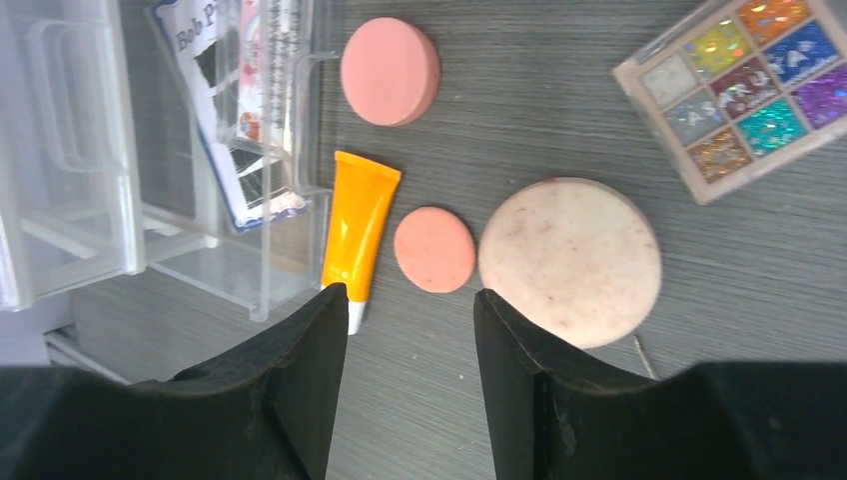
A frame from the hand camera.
1. If the gripper pushed the sparkly palette sideways away from itself, which way would the sparkly palette slide, left or right, from the camera's view?
right
2. When painting this scene from back to front, would the orange tube be painted before the sparkly palette?
yes
3. Which sideways nudge to the orange tube is the risky one with the sparkly palette nearby, right or left from the camera's view?
right
4. If a banner gradually covered the image from the bottom up, which of the orange tube or the sparkly palette would be hidden first?
the orange tube
5. Does the orange tube miss out on being the more distant of it and the sparkly palette from the lens?
no
